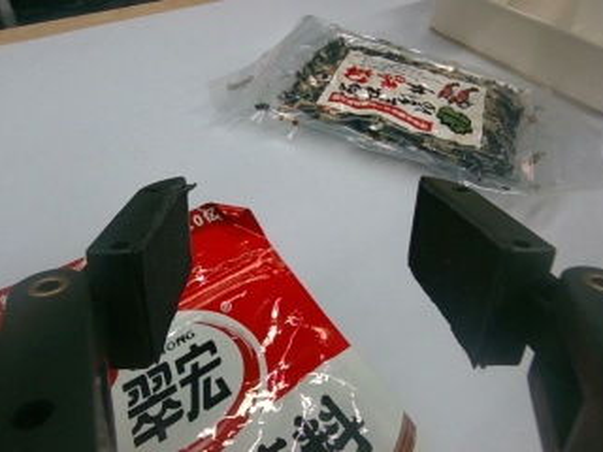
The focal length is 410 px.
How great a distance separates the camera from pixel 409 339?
20.1cm

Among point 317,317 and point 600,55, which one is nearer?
point 317,317

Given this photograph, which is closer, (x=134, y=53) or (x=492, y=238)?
(x=492, y=238)

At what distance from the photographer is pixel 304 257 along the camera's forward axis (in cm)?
22.5

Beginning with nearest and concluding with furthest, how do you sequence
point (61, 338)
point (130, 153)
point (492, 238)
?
point (61, 338) < point (492, 238) < point (130, 153)

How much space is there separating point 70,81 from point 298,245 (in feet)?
0.76

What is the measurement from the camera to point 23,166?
24.2 cm

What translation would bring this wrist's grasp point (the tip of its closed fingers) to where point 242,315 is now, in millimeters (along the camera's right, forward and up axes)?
(-26, 83, -46)

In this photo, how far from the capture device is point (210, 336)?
0.18m

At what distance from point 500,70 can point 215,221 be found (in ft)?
1.12

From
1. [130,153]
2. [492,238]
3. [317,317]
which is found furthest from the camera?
[130,153]

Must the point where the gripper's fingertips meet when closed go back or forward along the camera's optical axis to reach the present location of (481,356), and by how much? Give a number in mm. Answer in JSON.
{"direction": "back", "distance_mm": 21}

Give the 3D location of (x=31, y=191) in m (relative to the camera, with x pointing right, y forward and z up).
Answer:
(-0.159, 0.229, 0.020)

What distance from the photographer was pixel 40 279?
7.3cm

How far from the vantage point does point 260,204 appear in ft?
0.81

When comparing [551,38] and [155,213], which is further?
[551,38]

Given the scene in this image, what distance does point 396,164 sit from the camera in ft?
0.95

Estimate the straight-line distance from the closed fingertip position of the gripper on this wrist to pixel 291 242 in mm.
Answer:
125

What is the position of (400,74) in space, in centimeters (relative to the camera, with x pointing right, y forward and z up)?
(8.2, 34.5, 12.6)

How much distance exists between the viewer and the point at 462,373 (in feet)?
0.63

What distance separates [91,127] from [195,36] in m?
0.16

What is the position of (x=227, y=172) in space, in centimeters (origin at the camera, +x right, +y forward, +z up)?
(-4.8, 26.2, 3.5)

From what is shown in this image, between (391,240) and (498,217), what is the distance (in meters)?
0.15

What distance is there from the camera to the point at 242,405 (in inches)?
6.52

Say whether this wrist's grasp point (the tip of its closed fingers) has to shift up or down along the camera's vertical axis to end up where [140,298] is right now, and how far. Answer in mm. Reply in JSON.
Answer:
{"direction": "down", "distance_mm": 18}

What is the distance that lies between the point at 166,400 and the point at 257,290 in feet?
0.21

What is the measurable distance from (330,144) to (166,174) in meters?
0.12
